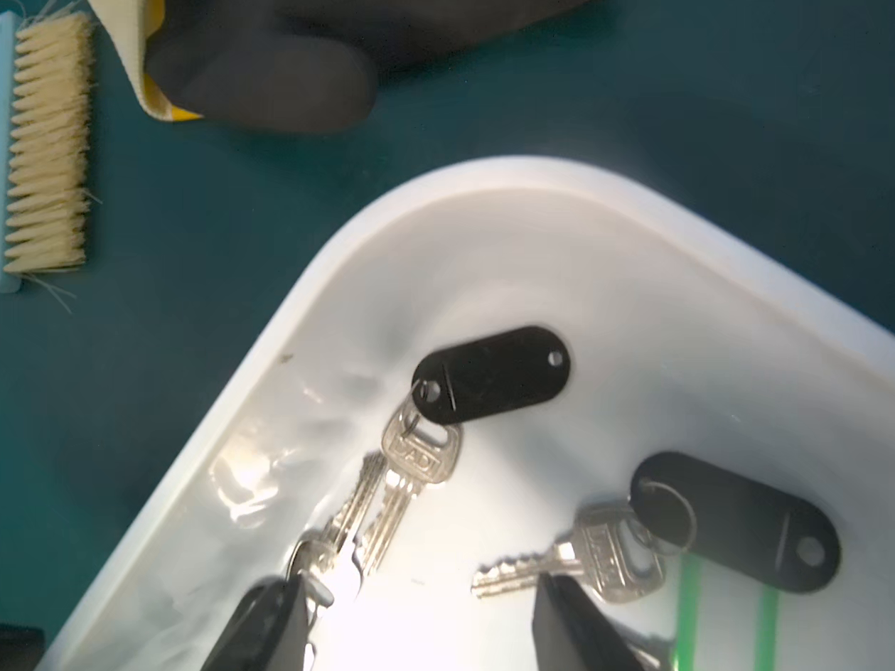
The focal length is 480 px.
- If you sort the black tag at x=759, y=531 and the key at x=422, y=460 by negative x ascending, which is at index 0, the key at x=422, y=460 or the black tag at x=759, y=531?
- The black tag
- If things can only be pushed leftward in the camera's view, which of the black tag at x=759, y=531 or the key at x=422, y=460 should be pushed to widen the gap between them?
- The key
